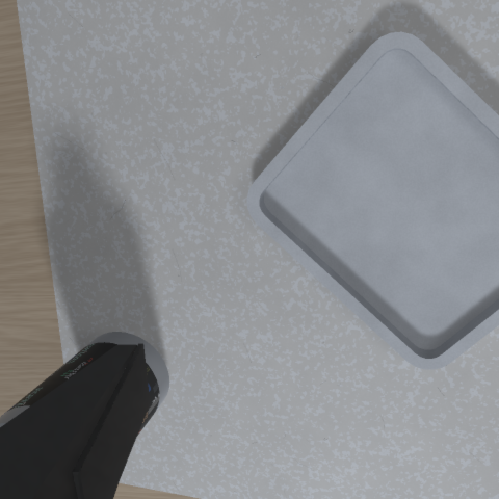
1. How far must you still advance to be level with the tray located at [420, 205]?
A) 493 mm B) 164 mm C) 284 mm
B) 164 mm
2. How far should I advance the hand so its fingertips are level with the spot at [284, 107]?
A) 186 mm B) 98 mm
A) 186 mm
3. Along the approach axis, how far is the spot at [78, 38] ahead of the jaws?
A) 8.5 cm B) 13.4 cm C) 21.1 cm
C) 21.1 cm
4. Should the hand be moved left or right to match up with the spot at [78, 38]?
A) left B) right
A) left
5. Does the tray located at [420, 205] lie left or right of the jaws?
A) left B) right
B) right
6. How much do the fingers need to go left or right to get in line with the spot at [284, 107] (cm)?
left: 1.3 cm
